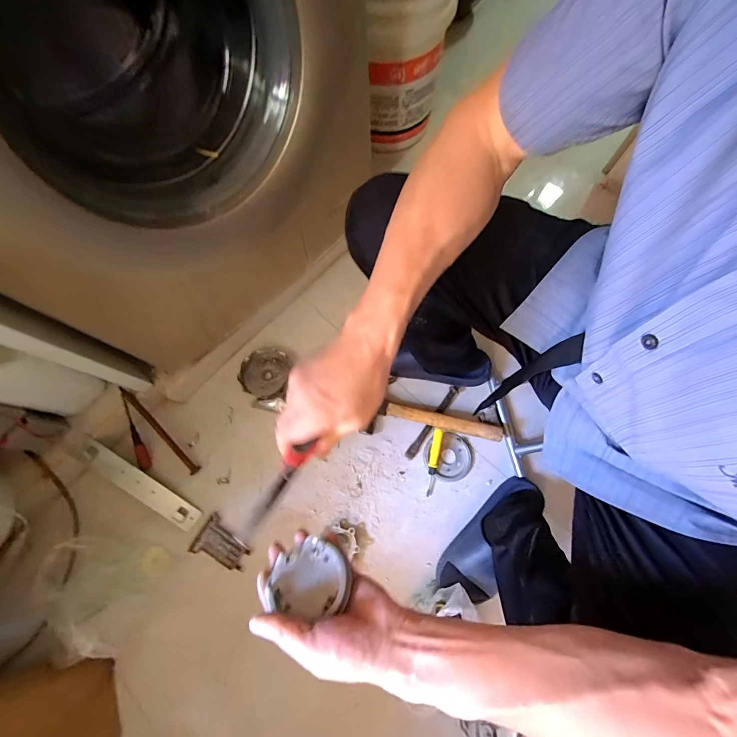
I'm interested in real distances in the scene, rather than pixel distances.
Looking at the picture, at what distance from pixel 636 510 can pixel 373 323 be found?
1.152 feet

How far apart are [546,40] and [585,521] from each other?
500 millimetres

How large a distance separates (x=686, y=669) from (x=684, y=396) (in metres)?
0.202

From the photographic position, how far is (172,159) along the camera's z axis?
499mm

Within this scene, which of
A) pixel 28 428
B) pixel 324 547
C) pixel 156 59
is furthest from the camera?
pixel 156 59

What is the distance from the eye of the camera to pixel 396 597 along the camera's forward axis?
2.269 ft

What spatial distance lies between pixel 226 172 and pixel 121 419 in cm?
57.6

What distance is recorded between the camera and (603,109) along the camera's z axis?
236mm

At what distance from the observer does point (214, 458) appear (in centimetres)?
79.0

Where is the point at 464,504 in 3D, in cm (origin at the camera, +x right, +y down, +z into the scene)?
(20.5, 29.0, 74.2)

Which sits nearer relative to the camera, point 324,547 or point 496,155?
point 496,155

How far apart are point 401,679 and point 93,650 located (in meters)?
0.523

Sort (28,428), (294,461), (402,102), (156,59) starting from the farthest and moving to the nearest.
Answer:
(402,102), (156,59), (28,428), (294,461)

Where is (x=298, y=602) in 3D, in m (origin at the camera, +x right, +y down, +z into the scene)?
(-0.069, 0.233, 0.347)

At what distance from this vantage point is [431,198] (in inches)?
12.46

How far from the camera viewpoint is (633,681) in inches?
9.76

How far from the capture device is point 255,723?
69.5 cm

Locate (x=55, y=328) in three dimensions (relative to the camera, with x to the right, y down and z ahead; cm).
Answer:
(-45.1, -5.7, 50.2)

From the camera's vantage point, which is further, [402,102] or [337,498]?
[402,102]

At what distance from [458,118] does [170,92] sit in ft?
2.854

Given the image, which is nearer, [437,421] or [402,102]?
[437,421]

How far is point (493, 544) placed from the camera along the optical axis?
590mm

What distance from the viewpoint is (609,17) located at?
206mm
